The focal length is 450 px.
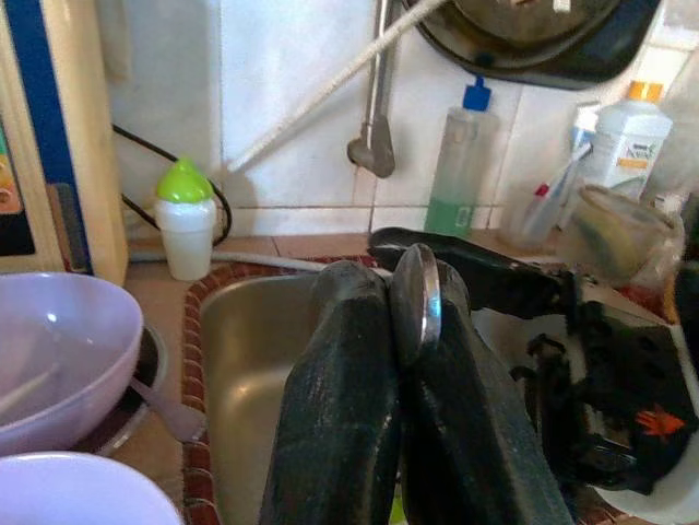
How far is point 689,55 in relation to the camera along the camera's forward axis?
62.1 centimetres

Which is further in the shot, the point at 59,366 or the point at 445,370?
the point at 59,366

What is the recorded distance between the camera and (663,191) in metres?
0.656

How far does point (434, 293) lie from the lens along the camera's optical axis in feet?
0.230

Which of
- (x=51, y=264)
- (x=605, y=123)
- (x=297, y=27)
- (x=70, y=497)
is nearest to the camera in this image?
(x=70, y=497)

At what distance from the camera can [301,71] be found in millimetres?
480

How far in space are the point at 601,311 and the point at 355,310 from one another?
120 millimetres

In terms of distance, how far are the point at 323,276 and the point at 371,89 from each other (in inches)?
17.39

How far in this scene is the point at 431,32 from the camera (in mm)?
483

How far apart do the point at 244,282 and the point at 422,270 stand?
40.5cm

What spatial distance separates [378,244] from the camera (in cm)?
18.0

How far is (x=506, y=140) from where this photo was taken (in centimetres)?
60.9

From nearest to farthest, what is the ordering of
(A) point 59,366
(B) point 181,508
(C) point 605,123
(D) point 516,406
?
(D) point 516,406, (B) point 181,508, (A) point 59,366, (C) point 605,123

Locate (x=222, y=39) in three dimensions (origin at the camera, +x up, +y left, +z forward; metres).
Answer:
(0.224, 0.130, 0.442)

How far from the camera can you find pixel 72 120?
0.286 metres

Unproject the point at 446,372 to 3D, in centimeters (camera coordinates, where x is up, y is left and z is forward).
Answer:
(-1.6, -1.4, 6.3)

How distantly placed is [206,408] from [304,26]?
38.8 centimetres

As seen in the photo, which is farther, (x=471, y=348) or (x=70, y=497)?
(x=70, y=497)

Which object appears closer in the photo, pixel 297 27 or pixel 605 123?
pixel 297 27

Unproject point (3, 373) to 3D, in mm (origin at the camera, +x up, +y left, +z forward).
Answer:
(-66, 203, 257)

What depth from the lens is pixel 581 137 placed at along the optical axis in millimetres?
528

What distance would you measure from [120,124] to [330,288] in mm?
447

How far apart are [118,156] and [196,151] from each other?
76 mm
